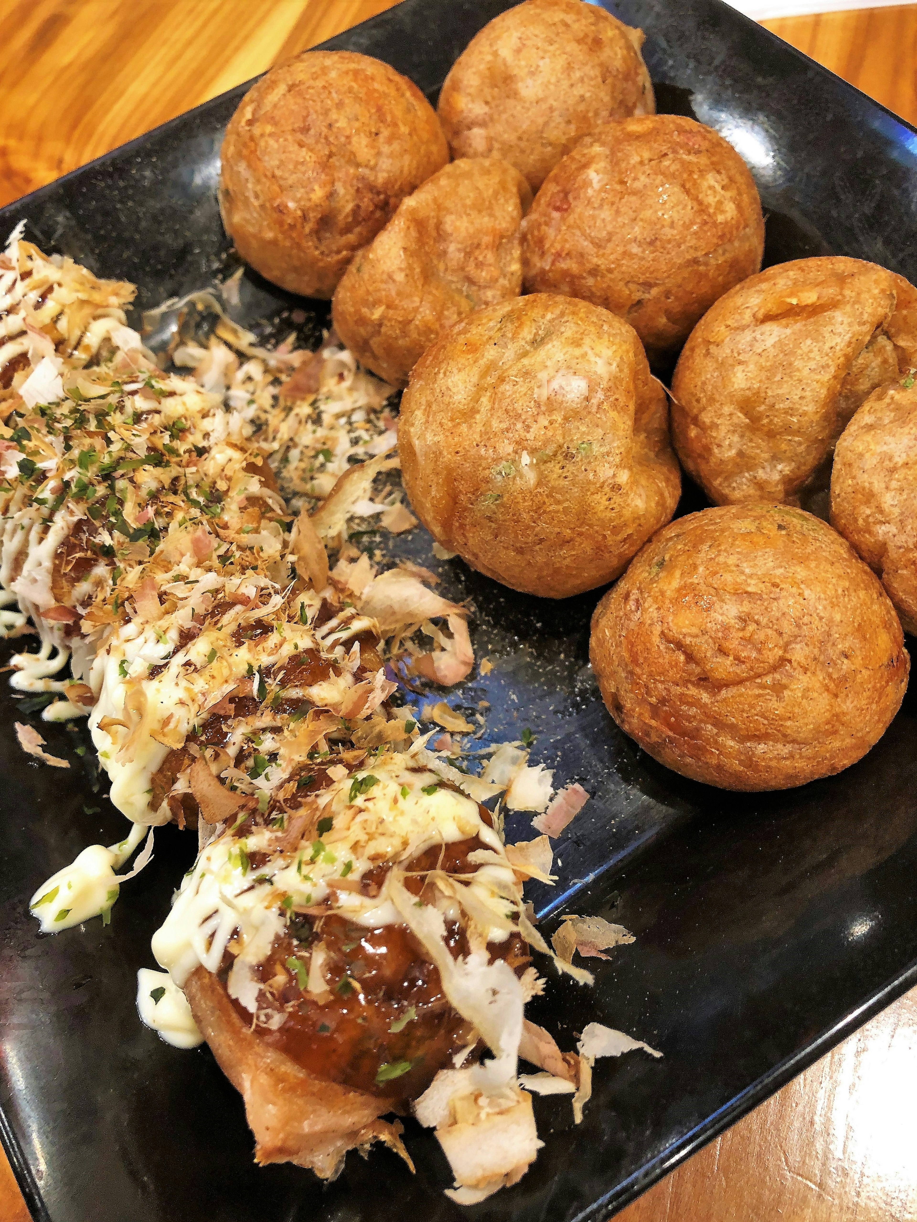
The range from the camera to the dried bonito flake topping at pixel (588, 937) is 0.160 meters.
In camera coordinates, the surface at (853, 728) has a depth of 0.150 meters.
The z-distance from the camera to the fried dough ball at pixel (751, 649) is 0.148 meters.
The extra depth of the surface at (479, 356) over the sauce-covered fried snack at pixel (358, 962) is 0.029 meters.
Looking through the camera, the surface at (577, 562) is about 0.168 meters away.
